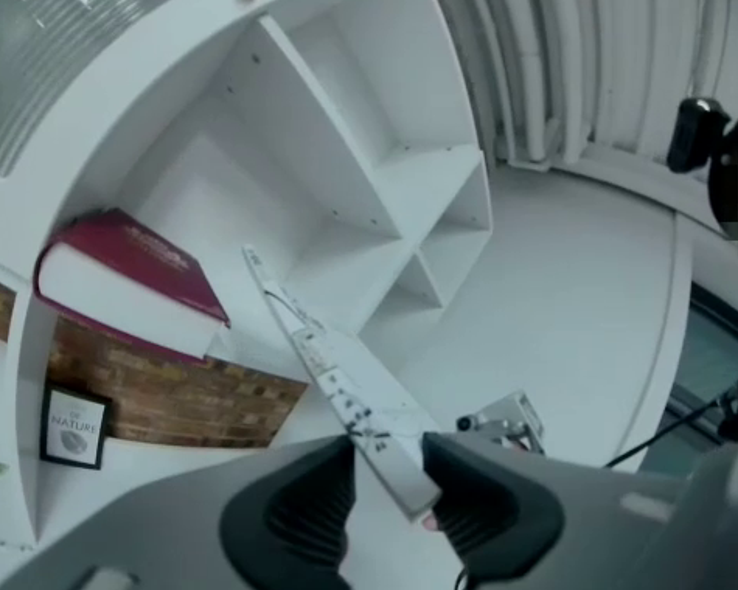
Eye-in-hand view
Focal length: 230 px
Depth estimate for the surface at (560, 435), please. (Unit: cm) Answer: 57.3 cm.
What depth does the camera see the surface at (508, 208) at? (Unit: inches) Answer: 44.8 in.
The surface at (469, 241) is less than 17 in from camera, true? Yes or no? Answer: No.
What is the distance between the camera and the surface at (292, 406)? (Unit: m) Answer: 0.826 m.
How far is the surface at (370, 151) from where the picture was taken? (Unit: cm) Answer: 58.9 cm.
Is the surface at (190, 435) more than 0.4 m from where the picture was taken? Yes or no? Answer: Yes.
